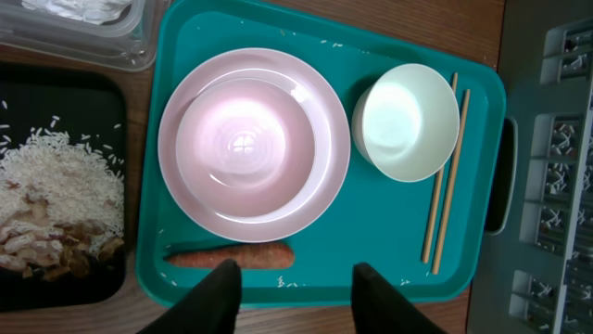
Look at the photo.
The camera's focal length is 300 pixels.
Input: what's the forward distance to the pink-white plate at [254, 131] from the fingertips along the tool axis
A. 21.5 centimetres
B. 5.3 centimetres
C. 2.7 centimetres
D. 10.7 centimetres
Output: A
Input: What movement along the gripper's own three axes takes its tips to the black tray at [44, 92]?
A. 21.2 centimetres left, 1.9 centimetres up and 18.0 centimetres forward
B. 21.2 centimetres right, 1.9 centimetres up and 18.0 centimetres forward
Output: A
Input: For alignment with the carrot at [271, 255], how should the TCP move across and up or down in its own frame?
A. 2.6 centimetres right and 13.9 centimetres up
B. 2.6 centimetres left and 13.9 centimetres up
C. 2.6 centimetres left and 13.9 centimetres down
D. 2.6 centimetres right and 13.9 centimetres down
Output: C
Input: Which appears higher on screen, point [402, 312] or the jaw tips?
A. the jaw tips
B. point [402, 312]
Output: A
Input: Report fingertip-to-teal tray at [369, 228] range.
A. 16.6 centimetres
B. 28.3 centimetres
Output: B
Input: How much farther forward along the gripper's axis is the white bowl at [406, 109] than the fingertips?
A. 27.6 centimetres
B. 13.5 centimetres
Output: A
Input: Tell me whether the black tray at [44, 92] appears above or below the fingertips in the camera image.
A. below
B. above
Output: B
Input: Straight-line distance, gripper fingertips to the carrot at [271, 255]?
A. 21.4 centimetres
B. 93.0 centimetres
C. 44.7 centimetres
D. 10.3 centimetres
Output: A
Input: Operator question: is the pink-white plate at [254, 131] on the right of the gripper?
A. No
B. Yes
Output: A
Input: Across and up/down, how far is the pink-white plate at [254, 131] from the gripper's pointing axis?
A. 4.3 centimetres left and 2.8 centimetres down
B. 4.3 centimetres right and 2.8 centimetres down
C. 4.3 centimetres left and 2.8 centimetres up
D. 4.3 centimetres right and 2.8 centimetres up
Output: A
